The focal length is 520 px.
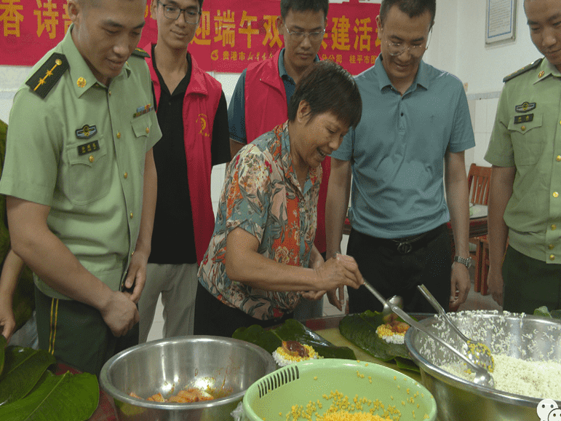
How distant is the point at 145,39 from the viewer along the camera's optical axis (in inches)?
148

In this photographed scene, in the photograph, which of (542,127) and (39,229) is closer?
(39,229)

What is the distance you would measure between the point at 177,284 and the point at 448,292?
117cm

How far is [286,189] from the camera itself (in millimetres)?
1523

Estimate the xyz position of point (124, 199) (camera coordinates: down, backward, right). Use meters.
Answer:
(-0.03, -1.47, -0.45)

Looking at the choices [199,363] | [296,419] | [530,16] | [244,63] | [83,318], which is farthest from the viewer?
[244,63]

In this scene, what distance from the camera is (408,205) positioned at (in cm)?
195

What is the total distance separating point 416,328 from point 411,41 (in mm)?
1133

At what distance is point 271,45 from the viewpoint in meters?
4.15

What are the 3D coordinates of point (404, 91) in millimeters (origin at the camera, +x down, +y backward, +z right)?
(-455, -1989, 474)

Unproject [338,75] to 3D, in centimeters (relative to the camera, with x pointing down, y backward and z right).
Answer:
(-37, -144, 16)

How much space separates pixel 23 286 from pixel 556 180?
182cm

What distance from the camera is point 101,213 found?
1407 millimetres

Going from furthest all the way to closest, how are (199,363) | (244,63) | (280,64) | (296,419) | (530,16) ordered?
1. (244,63)
2. (280,64)
3. (530,16)
4. (199,363)
5. (296,419)

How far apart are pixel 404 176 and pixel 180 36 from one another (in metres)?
1.07

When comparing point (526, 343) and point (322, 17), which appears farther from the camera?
point (322, 17)

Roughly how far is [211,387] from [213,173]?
10.9ft

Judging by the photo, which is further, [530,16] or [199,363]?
[530,16]

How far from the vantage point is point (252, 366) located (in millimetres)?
1093

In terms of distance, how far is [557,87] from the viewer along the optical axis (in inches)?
75.8

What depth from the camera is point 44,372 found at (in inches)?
44.8

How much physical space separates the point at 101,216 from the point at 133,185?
0.15 m

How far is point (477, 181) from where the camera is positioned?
445 centimetres
